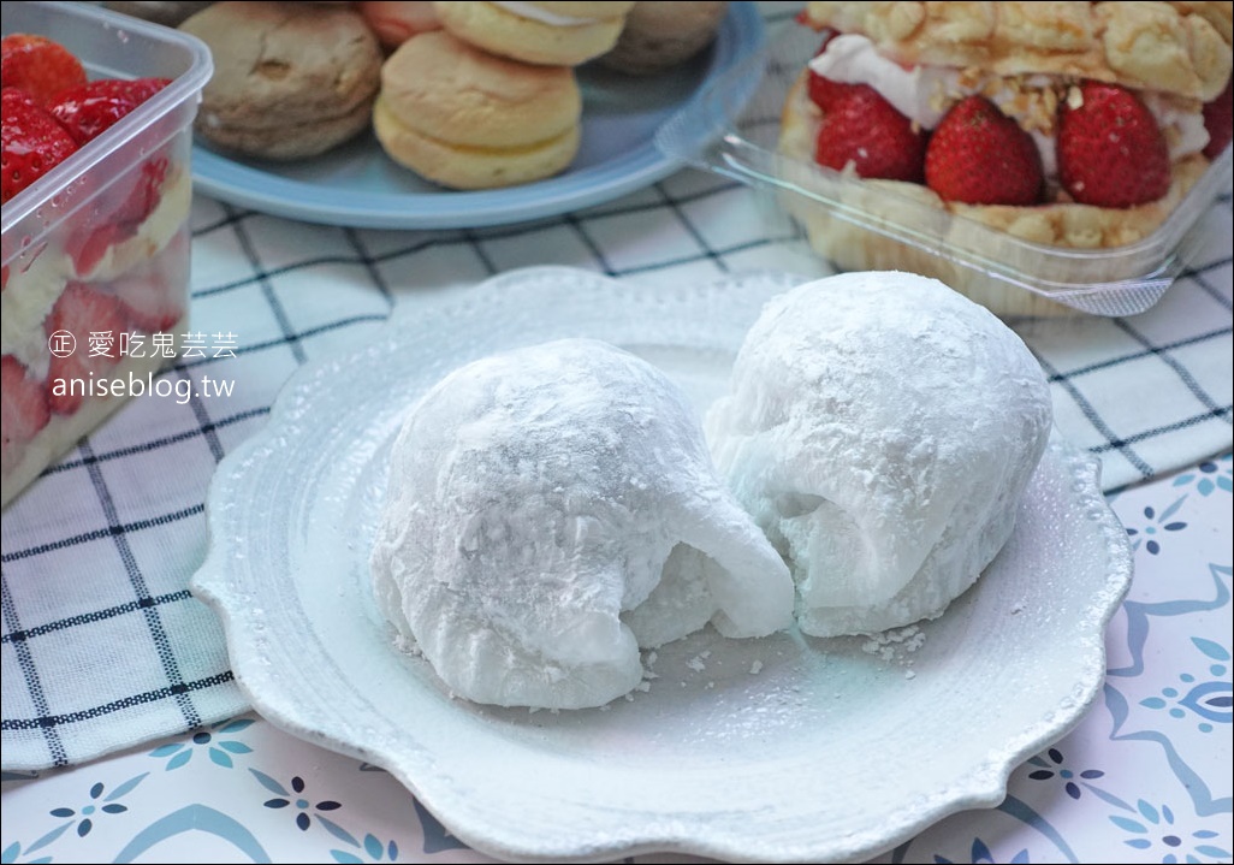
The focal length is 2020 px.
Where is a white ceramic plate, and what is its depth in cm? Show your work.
Location: (711, 689)
Edges: (215, 534), (1074, 720)
Apparent size = √((1074 - 215)² + (720 - 534)²) = 879 px
Physical size ≈ 19.0 cm
Distance = focal length · physical size / apparent size = 2020 · 19.0 / 879 = 43.7 cm
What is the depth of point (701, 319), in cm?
53.9
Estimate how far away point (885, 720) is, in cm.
43.0
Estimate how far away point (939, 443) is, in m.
0.435
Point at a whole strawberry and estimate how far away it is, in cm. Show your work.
Location: (1110, 148)
Edges: (1079, 86), (1139, 203)
Apparent size = √((1139 - 1079)² + (203 - 86)²) = 131 px
Physical size ≈ 3.7 cm
Distance = focal length · physical size / apparent size = 2020 · 3.7 / 131 = 57.1 cm
